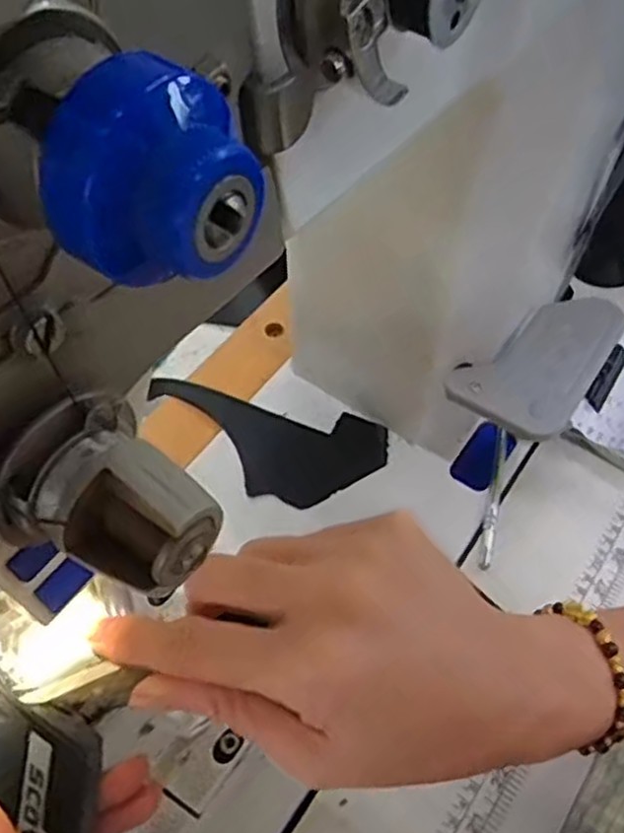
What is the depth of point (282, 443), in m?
0.48
